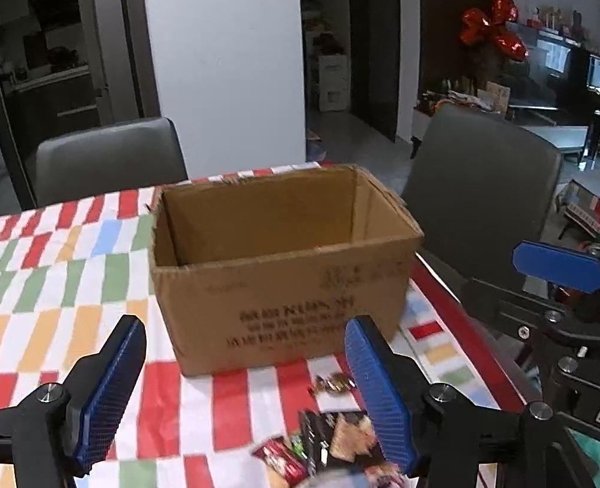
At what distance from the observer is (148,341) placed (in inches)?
15.22

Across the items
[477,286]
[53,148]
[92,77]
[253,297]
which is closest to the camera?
[477,286]

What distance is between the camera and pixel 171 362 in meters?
0.367

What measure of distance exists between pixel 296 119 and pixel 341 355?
130.1 cm

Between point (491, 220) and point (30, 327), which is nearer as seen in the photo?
point (30, 327)

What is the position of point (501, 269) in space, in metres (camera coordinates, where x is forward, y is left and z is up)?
(0.719, -0.447, -0.060)

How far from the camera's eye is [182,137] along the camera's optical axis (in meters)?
1.397

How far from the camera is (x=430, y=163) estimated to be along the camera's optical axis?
0.853 metres

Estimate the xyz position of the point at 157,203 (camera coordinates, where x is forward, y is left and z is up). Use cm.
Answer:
(34.5, 14.3, 4.0)

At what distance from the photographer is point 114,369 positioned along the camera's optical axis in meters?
0.079

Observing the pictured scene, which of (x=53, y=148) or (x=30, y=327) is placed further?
(x=53, y=148)

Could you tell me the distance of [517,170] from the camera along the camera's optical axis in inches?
26.08

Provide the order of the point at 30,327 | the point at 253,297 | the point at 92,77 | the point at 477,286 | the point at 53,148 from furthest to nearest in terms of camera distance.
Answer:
the point at 92,77 > the point at 53,148 > the point at 30,327 > the point at 253,297 > the point at 477,286

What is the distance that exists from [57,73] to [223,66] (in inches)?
96.72

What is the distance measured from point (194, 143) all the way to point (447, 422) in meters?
1.510

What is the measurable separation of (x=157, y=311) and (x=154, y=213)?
6.09 inches

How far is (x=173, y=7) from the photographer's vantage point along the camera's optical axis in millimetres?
1083

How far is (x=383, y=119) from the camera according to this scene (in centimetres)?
305.8

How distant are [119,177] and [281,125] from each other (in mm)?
887

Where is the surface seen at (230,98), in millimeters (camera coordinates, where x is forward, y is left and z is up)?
(1365, 267, 585)

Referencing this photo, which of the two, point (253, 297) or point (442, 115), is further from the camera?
point (442, 115)

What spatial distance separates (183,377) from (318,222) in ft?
0.782

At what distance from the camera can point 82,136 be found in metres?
0.728
